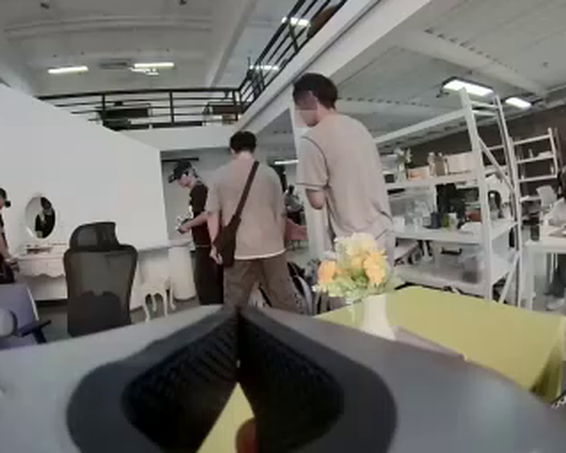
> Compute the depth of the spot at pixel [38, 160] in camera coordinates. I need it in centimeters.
248.8 centimeters
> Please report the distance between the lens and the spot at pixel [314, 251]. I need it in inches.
137.8 inches
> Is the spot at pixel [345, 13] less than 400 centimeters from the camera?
Yes
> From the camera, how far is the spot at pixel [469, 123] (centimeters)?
154.8 centimeters
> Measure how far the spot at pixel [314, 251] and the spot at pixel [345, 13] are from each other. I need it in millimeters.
2683 millimeters
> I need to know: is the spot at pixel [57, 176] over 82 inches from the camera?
Yes
